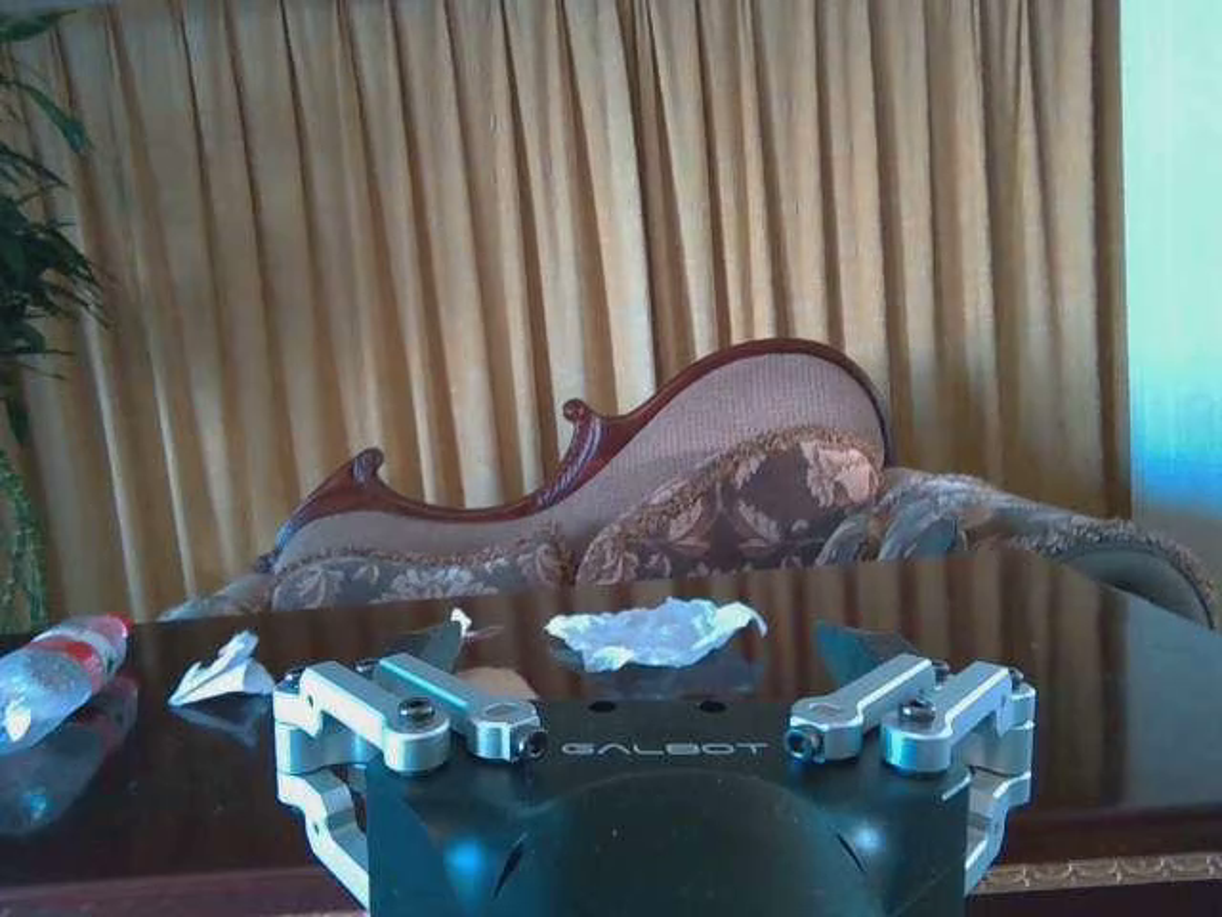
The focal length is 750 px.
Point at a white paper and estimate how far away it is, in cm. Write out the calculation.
Pixel: (673, 635)
Opposite edges: (564, 640), (764, 626)
Apparent span = √((764 − 564)² + (640 − 626)²) = 200 px
Real span ≈ 16.8 cm
Distance from the camera = focal length × real span ÷ apparent span = 750 × 16.8 ÷ 200 = 63.0 cm
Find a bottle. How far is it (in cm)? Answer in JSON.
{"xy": [48, 677], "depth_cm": 54.3}
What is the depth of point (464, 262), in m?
2.447
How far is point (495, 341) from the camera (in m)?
2.480
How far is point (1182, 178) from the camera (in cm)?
181.3
